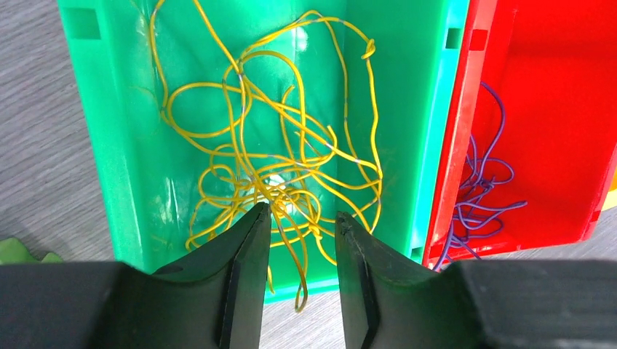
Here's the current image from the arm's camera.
dist the point at (x=158, y=89) to the point at (x=348, y=53) (millimeters): 97
dist the green bin at pixel (x=116, y=145) to the point at (x=428, y=203) (millimeters): 114
dist the point at (x=237, y=262) to the point at (x=81, y=177) (millimeters): 125
dist the point at (x=531, y=59) to the point at (x=566, y=77) (millimeters): 24
proximity winner the point at (x=428, y=203) vs the green bin at pixel (x=116, y=145): green bin at pixel (x=116, y=145)
the point at (x=81, y=177) depth value (millimeters): 157
